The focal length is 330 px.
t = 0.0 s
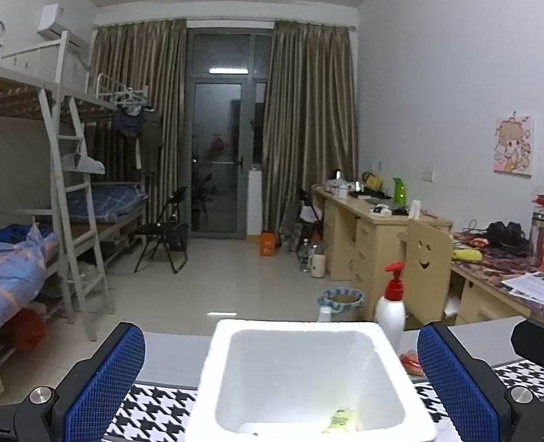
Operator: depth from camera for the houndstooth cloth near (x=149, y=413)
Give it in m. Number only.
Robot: 0.37
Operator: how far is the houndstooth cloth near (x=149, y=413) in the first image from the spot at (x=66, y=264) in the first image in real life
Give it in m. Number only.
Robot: 1.78
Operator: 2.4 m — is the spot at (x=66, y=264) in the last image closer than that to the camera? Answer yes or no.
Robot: yes
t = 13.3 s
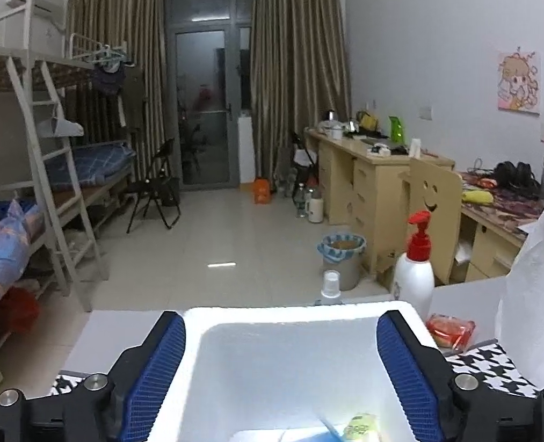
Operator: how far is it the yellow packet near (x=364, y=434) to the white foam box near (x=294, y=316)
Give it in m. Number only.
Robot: 0.13
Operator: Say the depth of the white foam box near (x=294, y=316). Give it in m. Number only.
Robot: 0.23
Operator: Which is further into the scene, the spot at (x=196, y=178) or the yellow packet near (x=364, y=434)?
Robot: spot at (x=196, y=178)
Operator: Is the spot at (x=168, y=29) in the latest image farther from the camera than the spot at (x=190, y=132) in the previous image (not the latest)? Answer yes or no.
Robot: no
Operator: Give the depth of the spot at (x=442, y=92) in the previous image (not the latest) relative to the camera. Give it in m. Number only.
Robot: 2.01
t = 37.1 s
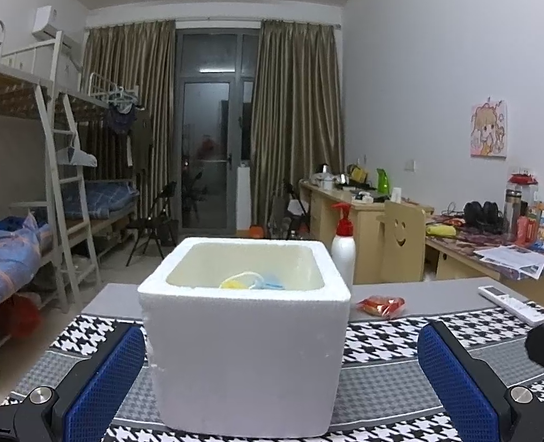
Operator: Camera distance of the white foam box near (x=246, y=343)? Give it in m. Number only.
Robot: 0.25
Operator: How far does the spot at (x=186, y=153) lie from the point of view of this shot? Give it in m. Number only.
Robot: 4.00
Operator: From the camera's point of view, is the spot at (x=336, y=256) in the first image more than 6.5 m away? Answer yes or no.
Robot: no
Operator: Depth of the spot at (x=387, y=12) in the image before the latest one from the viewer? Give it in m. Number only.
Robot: 2.35
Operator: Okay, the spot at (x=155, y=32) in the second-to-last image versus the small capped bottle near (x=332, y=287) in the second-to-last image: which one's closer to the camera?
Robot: small capped bottle near (x=332, y=287) in the second-to-last image
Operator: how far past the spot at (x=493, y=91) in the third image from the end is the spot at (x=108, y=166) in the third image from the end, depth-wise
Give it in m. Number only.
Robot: 2.21
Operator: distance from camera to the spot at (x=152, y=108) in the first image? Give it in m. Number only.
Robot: 3.61
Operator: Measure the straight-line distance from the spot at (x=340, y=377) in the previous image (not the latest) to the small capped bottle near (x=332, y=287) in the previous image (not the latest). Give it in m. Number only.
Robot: 0.13
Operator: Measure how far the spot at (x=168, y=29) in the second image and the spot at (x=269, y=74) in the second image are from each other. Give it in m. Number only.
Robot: 1.35
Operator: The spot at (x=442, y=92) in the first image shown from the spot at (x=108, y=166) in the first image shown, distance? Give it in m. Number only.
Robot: 3.64
